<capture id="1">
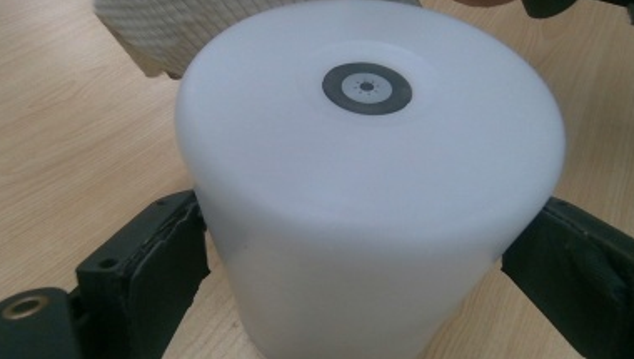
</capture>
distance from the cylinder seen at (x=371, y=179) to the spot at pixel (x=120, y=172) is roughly 20 cm
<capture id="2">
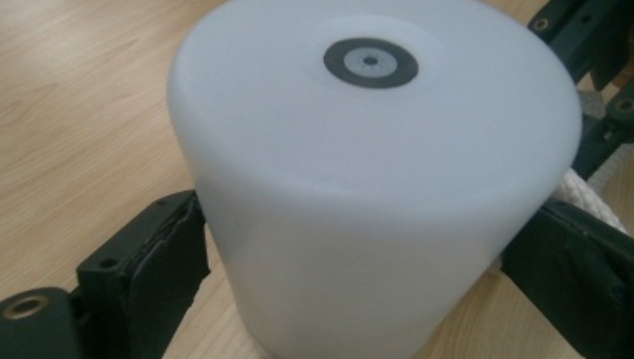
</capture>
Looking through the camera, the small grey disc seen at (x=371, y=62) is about 7 cm away.
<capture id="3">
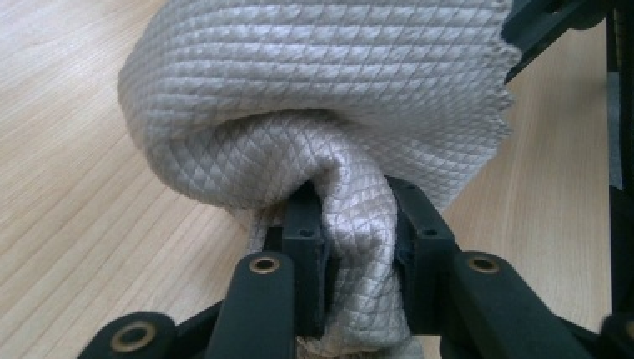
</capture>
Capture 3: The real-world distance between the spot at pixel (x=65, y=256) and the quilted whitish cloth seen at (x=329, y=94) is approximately 15 cm.
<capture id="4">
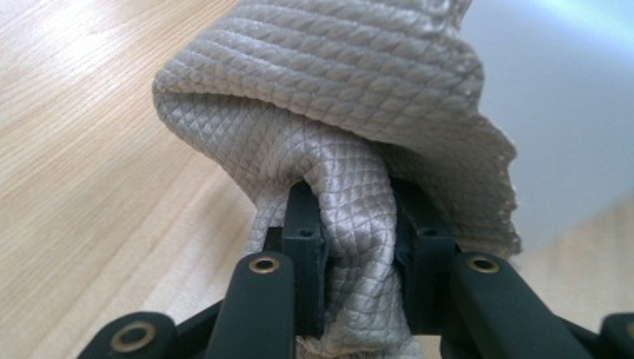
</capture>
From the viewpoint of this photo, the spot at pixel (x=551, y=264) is 17 cm away.
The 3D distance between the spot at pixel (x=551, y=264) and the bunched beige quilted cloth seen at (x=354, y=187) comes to 14 cm.
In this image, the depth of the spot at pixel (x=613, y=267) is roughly 18 cm.
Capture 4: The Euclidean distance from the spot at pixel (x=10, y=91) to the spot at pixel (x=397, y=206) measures 20 cm.
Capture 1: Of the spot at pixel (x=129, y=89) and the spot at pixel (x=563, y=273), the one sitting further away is the spot at pixel (x=129, y=89).
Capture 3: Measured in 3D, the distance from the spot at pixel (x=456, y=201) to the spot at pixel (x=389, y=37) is 15 cm.
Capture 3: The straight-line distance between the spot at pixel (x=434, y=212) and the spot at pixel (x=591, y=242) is 17 cm.
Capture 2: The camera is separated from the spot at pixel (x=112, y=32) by 30 cm.
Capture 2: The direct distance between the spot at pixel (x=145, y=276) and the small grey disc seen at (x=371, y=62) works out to 6 cm.
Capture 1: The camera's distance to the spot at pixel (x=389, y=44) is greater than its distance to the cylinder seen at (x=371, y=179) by 2 cm.
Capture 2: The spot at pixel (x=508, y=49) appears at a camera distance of 7 cm.
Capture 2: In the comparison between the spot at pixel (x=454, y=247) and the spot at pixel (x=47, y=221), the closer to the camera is the spot at pixel (x=454, y=247).
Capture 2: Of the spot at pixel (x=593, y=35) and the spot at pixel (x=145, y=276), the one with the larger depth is the spot at pixel (x=593, y=35).
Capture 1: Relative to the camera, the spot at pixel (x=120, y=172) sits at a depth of 22 cm.
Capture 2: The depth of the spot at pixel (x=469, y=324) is 16 cm.
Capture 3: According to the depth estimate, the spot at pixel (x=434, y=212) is 8 cm from the camera.
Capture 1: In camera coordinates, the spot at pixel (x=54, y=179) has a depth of 21 cm.
